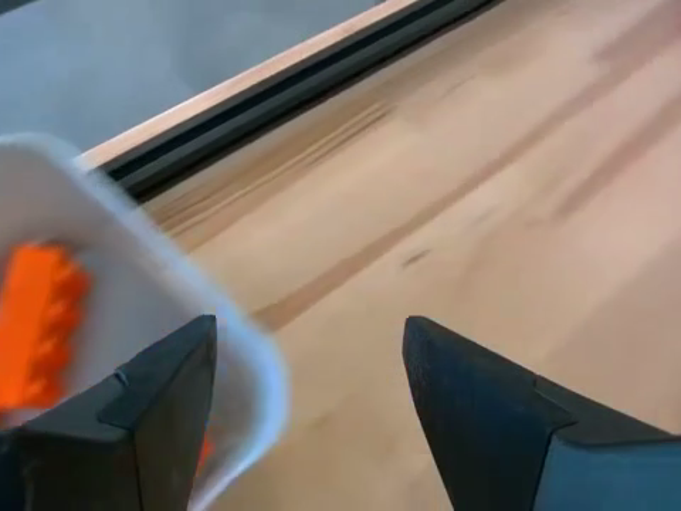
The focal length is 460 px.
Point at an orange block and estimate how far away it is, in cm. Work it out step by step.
Pixel: (24, 359)
Opposite edges: (11, 408), (57, 247)
Size in pixels = sqrt((57 - 11)^2 + (408 - 247)^2) = 167 px
Physical size: about 6.6 cm
Distance from the camera = focal length * physical size / size in pixels = 460 * 6.6 / 167 = 18.2 cm
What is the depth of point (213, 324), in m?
0.099
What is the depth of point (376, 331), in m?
0.229
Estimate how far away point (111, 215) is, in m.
0.162
